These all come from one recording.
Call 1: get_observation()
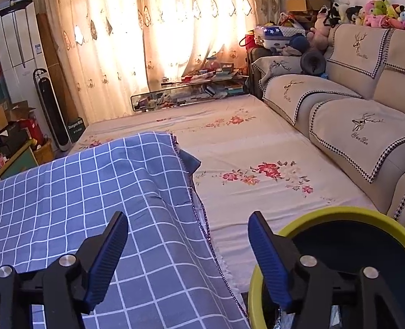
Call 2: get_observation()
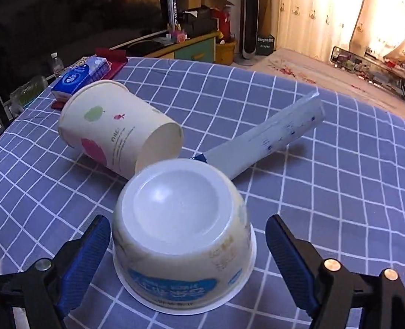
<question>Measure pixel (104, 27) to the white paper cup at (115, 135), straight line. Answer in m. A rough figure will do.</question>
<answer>1.6</answer>
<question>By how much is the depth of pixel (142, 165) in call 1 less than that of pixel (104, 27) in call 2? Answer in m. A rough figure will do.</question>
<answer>0.9</answer>
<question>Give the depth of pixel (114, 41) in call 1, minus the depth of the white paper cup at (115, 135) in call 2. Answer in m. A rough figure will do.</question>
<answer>2.0</answer>
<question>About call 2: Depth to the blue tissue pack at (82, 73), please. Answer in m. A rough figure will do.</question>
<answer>0.3</answer>
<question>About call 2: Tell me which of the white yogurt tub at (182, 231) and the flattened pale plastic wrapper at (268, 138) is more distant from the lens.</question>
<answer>flattened pale plastic wrapper</answer>
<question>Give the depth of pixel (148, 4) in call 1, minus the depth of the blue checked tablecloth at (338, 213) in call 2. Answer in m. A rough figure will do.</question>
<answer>1.9</answer>
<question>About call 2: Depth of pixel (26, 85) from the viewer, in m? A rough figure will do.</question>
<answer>1.0</answer>
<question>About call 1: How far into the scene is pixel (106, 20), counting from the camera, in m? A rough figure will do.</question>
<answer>2.0</answer>
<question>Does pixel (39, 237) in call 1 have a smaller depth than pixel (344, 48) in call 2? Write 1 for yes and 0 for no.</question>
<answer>1</answer>
